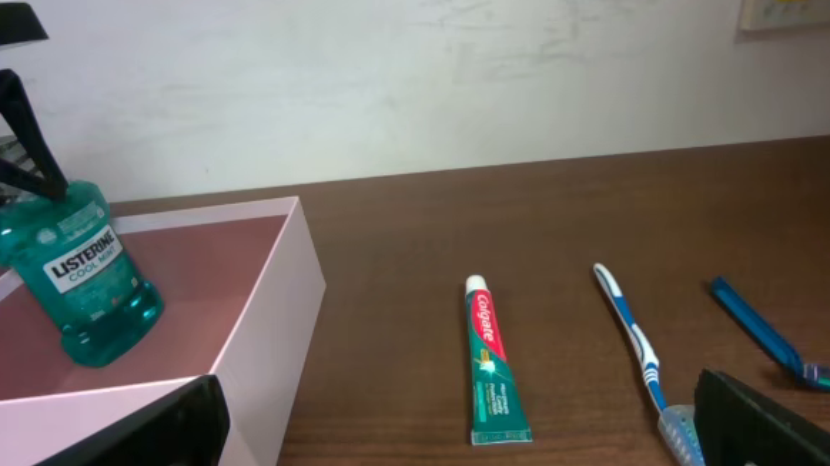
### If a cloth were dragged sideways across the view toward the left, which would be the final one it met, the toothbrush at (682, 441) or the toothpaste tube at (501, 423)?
The toothpaste tube.

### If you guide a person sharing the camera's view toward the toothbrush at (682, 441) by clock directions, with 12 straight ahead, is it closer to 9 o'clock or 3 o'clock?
3 o'clock.

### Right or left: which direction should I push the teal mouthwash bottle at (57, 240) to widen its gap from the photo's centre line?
Left.

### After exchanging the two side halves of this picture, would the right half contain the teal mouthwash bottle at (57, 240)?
Yes.

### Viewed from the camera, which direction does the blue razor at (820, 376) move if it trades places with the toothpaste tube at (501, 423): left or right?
Left.

